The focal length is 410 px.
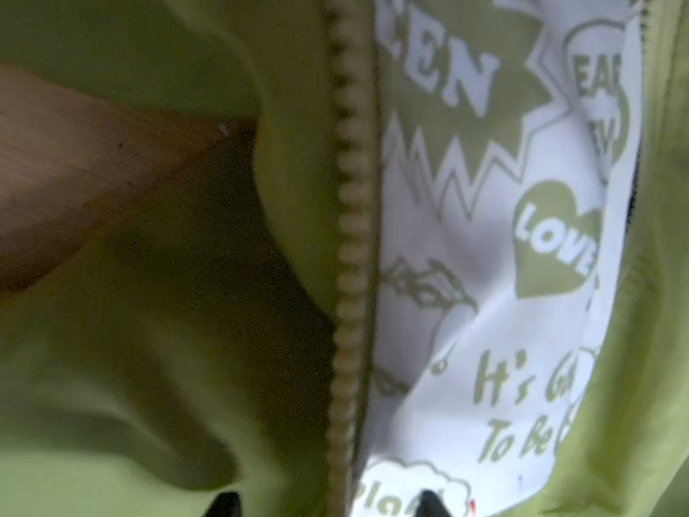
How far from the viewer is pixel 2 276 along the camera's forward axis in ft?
0.345

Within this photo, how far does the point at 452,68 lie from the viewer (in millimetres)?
79

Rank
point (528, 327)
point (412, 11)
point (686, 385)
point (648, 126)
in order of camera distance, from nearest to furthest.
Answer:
point (412, 11) < point (528, 327) < point (648, 126) < point (686, 385)

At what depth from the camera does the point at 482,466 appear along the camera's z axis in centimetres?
10.8

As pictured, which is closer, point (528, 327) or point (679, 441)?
point (528, 327)

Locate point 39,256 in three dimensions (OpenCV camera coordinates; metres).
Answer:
(-0.084, 0.000, 0.108)

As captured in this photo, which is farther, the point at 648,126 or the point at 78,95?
the point at 648,126

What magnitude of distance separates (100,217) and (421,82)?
92mm

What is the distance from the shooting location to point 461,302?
8.5cm

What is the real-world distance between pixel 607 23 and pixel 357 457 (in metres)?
0.108

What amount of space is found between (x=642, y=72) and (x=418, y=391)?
0.324 ft

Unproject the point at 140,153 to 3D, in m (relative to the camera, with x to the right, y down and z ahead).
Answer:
(-0.057, -0.027, 0.113)

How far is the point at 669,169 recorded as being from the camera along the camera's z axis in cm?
14.5

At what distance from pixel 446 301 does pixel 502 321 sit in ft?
0.059

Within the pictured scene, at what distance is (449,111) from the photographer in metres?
0.079

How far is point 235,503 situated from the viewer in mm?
74

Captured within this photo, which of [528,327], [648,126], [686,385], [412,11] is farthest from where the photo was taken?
[686,385]

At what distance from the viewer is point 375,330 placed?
0.083 m

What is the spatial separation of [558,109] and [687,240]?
0.333ft

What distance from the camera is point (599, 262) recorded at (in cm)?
10.5

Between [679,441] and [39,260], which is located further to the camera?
[679,441]

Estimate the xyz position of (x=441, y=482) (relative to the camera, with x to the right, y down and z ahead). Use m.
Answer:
(0.024, 0.053, 0.102)
